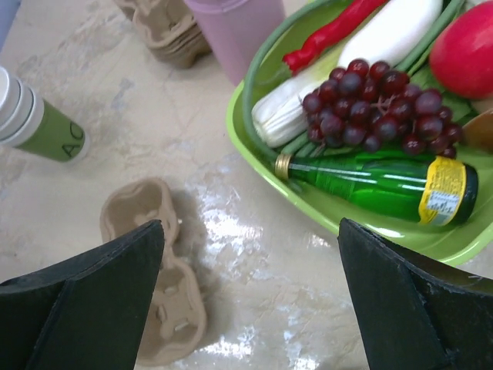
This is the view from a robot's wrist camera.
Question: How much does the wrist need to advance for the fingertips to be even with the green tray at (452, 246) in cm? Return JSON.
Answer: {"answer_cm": 4.5}

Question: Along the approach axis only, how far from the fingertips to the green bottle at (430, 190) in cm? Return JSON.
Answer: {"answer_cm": 8.5}

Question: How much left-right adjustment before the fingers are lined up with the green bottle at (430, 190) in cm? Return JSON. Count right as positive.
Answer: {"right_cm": 15.6}

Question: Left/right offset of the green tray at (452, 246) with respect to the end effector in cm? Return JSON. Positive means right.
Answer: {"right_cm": 17.2}

